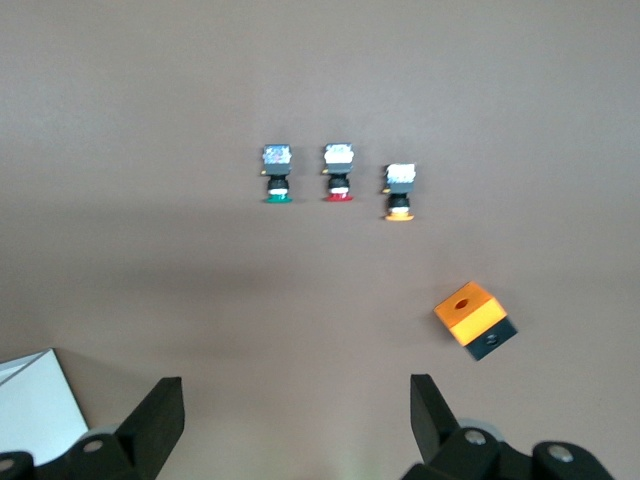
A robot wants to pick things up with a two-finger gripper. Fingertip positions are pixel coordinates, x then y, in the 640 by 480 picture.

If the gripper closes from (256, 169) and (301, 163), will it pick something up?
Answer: Yes

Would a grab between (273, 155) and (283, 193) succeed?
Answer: No

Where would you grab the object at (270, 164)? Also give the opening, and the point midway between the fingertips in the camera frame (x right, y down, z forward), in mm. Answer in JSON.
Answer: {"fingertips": [[259, 174], [297, 174]], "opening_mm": 53, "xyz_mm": [-61, -92, 535]}

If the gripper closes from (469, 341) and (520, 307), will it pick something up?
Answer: No

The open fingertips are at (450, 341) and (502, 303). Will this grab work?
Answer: Yes

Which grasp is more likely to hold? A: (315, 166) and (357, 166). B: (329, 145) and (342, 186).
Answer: A

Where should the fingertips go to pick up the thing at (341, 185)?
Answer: [[315, 172], [357, 172]]

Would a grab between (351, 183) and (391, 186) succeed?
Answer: No

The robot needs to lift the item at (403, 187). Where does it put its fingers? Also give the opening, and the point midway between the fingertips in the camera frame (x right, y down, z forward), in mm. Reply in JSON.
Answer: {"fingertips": [[376, 192], [415, 191]], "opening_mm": 56, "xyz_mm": [103, -70, 543]}

